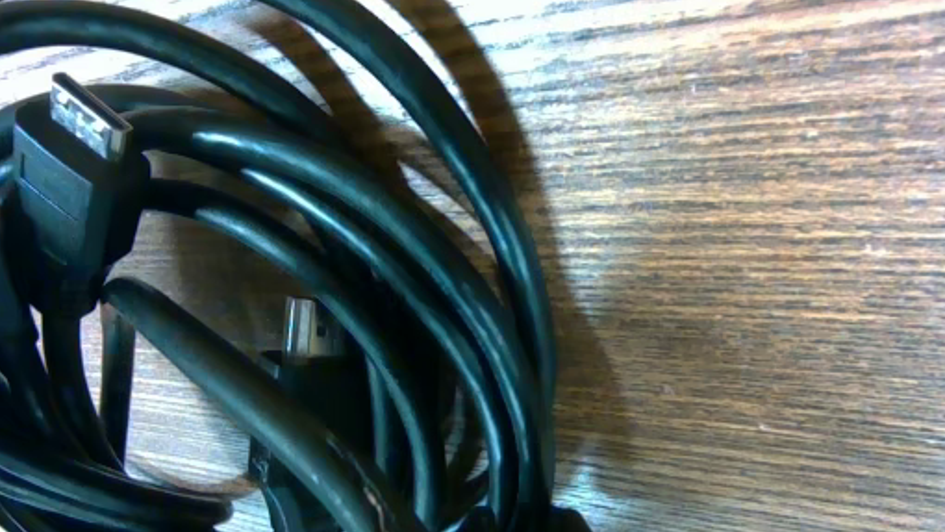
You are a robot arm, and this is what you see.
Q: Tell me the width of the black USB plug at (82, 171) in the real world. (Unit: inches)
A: Around 0.7 in across.
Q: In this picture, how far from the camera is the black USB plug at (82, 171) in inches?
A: Estimated at 3.1 in.
